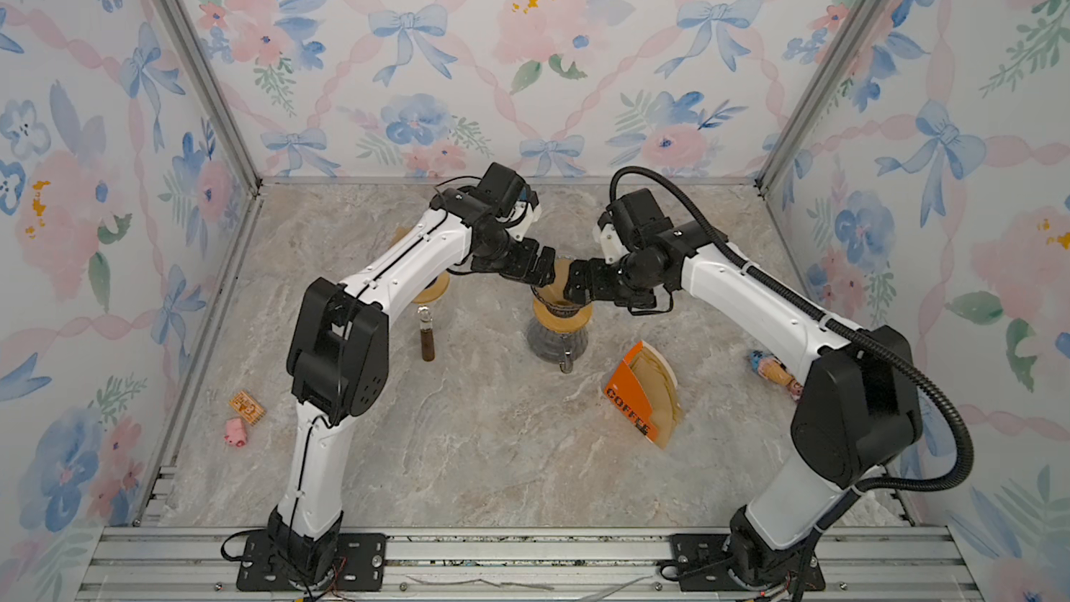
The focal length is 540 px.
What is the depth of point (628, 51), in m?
1.044
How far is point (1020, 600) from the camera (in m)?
0.685
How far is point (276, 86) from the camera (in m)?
1.097
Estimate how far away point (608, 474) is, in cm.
84.0
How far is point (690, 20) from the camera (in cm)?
99.7
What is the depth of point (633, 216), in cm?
72.0
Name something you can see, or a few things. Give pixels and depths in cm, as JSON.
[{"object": "orange coffee filter pack", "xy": [645, 390], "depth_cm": 86.5}, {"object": "aluminium base rail", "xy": [574, 574], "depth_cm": 75.2}]
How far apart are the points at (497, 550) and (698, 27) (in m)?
0.956
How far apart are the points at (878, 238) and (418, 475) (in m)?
0.877
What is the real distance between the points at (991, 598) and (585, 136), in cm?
97.3
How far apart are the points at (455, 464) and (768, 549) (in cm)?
43.5
